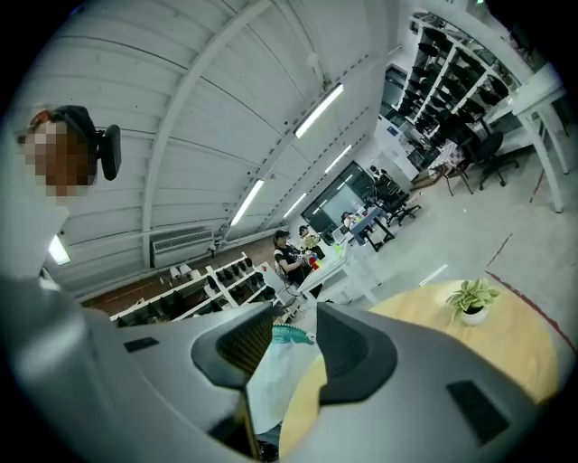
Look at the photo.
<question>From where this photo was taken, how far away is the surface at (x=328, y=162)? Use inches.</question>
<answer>around 164.3 inches</answer>
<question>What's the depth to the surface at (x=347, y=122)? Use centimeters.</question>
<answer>around 311.0 centimeters</answer>
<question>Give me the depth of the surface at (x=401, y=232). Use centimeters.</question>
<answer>around 233.5 centimeters</answer>
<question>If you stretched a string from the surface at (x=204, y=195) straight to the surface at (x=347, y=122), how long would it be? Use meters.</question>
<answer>around 4.170 meters</answer>
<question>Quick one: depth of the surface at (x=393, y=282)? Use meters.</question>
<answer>around 1.456 meters</answer>
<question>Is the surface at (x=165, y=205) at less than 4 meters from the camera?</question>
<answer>yes</answer>
